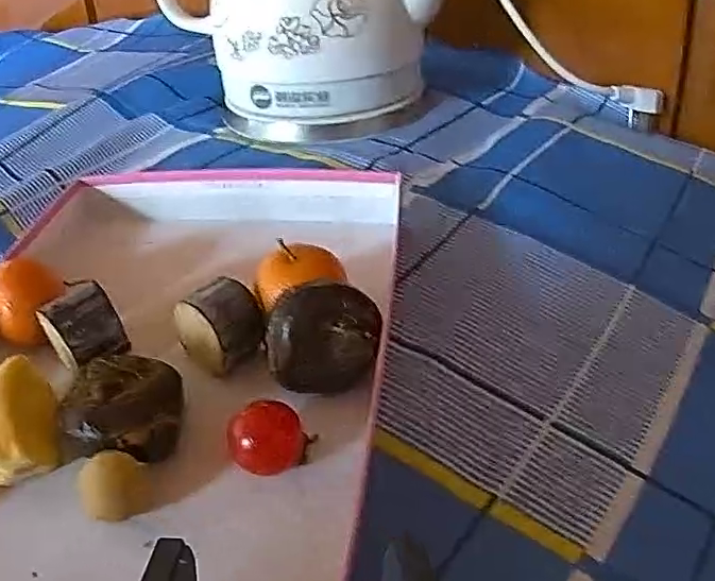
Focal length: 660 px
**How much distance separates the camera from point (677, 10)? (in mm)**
Approximately 429 mm.

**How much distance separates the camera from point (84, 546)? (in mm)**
Approximately 196 mm.

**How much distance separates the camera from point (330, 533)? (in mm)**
Approximately 201 mm.

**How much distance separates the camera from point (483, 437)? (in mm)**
Approximately 237 mm.

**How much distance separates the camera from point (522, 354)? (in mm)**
Approximately 272 mm.

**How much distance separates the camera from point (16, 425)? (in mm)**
Approximately 212 mm.

